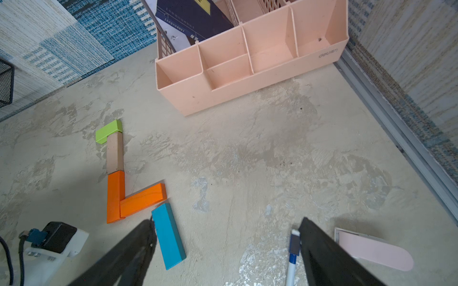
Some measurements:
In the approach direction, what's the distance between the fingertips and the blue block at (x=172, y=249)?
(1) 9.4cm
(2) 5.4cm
1
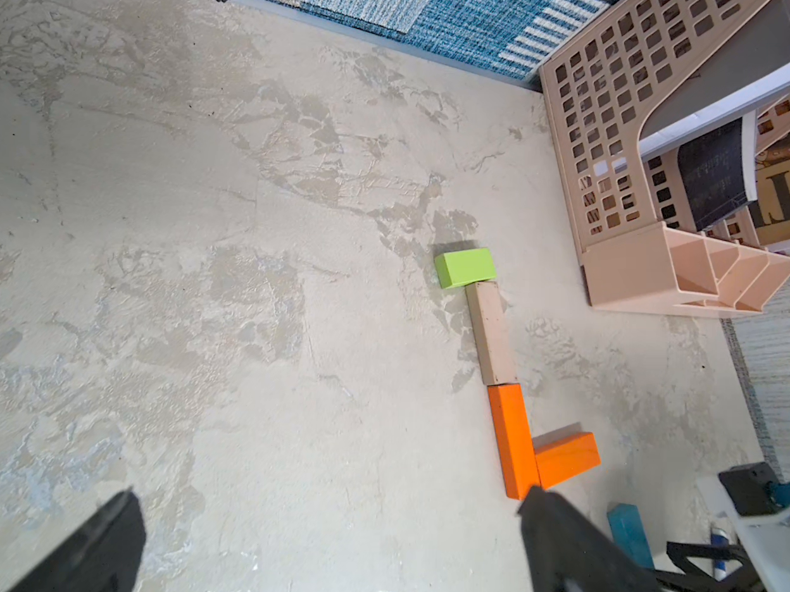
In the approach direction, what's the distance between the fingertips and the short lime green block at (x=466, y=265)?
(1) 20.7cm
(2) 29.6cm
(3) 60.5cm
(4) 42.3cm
2
